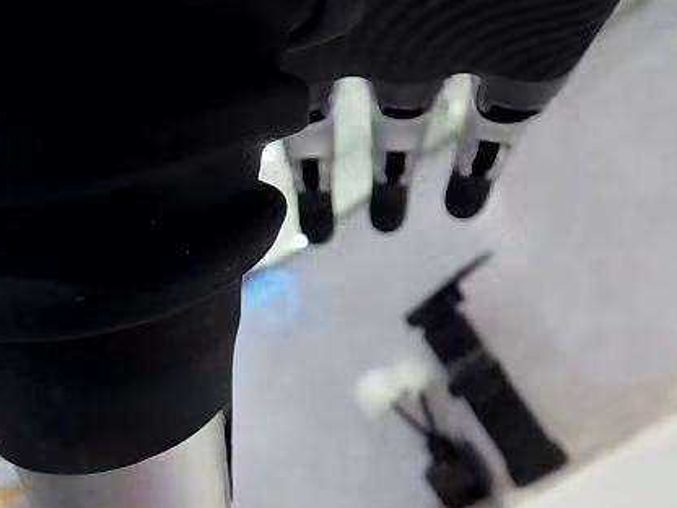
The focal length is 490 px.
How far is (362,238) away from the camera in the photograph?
48.6cm

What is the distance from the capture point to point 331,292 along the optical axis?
0.487 m

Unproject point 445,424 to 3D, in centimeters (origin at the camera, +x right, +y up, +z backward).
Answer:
(9.6, -15.1, -42.8)

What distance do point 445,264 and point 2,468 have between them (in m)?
0.535

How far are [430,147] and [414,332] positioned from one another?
18.0 cm

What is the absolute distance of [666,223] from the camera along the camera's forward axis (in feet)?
1.369

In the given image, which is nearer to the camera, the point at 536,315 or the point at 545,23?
the point at 545,23

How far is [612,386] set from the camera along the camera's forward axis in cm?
41.1

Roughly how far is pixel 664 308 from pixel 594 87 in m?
0.209

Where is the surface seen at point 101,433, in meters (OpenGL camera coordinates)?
(-0.030, -0.023, -0.064)

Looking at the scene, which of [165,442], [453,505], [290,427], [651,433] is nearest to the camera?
[165,442]

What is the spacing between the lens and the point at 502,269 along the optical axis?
1.472 ft

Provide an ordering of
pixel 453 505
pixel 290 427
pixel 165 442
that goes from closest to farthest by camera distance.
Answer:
pixel 165 442, pixel 453 505, pixel 290 427

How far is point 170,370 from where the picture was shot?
64 mm

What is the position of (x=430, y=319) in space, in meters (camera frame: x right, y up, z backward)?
(0.082, -0.057, -0.423)

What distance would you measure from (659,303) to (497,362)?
15.1cm

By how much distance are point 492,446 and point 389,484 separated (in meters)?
0.105

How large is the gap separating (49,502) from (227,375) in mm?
28

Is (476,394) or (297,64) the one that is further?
(476,394)

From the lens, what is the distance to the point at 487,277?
0.451 meters

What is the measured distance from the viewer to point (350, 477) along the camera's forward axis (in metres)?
0.459

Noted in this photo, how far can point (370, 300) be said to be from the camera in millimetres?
477

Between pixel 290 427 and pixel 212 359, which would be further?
pixel 290 427
